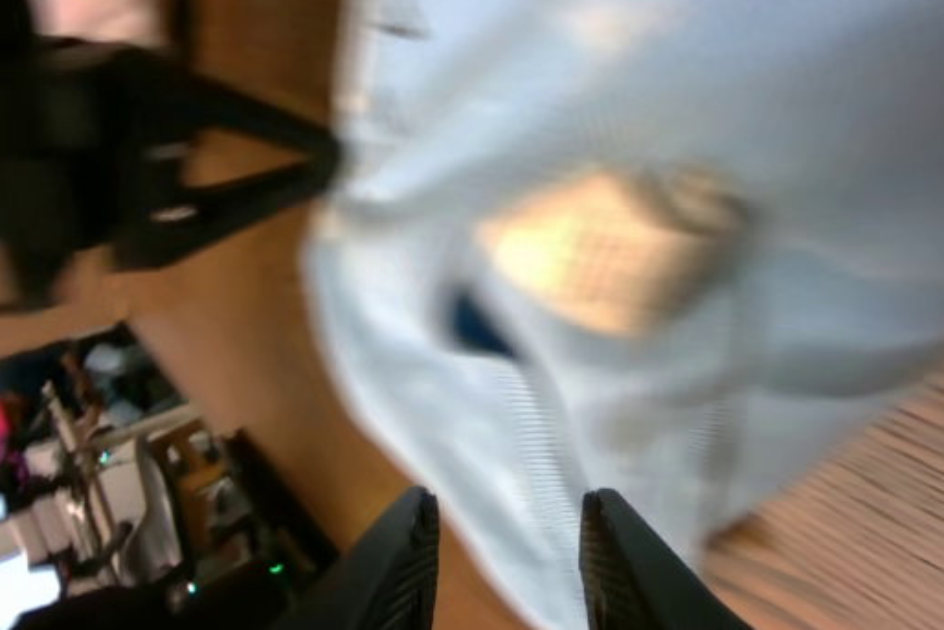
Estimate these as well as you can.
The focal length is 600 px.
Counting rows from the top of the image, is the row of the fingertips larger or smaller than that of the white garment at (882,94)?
Larger

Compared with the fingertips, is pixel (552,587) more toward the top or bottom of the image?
Bottom

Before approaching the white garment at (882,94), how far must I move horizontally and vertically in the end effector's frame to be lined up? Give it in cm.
Right by 7.0 cm and up by 6.0 cm

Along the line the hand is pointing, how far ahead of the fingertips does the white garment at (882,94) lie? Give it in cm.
4.5 cm

